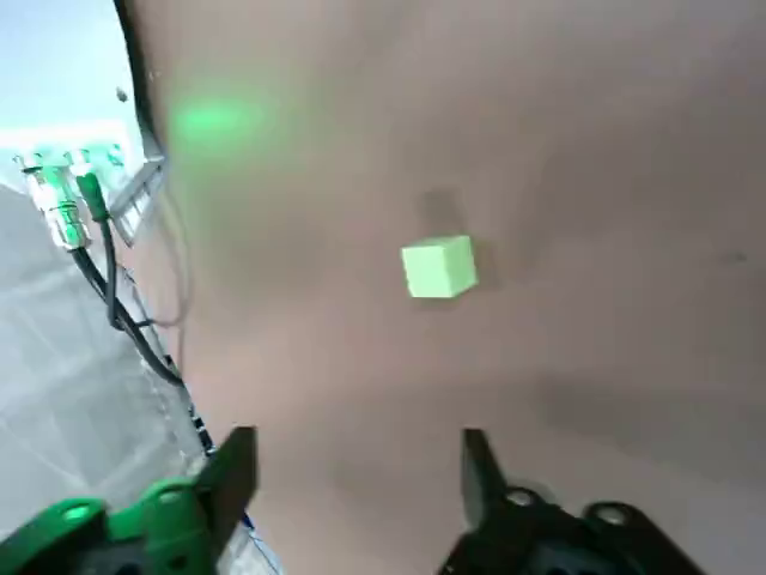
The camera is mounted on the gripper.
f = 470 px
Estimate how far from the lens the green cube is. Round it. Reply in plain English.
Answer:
Relative to the camera, the green cube sits at a depth of 17 cm.
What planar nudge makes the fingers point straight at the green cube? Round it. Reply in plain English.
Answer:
The lateral and vertical move bringing the gripper in line with the green cube is 3 cm right and 6 cm up.
